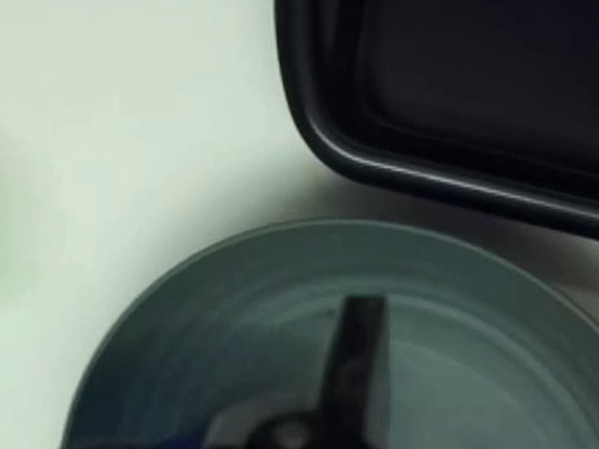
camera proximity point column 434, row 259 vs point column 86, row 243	point column 434, row 259
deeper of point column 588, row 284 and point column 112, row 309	point column 112, row 309
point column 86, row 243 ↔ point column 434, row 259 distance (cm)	16.1
